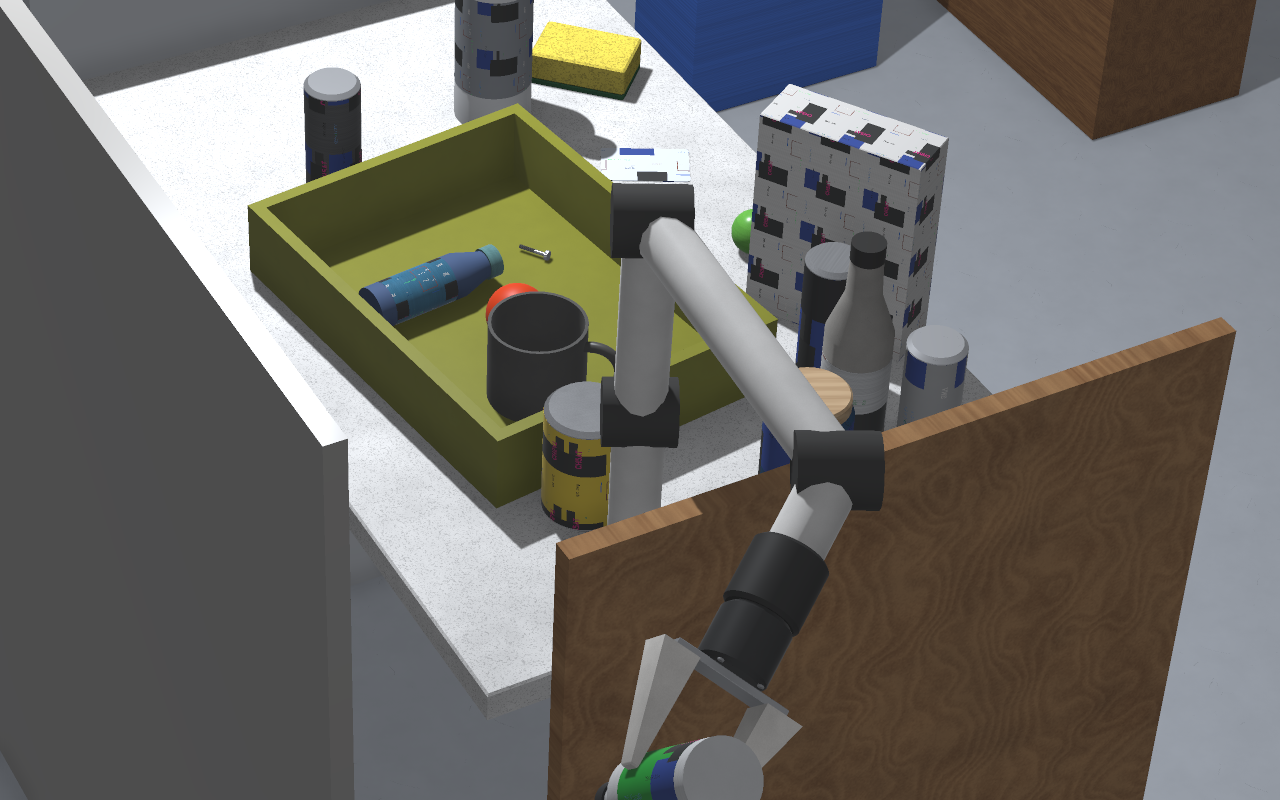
Query: Give me the depth of the surface at x=719, y=388. Tell me briefly.
Result: Depth: 9.6ft.
Query: Estimate the camera's range to the surface at x=723, y=450. Tell me briefly.
Result: Around 9.5ft.
Query: I'm checking: the can @ x=575, y=459 further than 5ft from the camera? Yes or no?
Result: Yes
Query: Looking at this photo, what's the depth of the mug @ x=536, y=351? Tell me briefly.
Result: I'd estimate 9.7ft.
Query: Which has the larger distance to the camera, the surface at x=1152, y=373 or the surface at x=685, y=337? Tell me briefly.
Result: The surface at x=685, y=337.
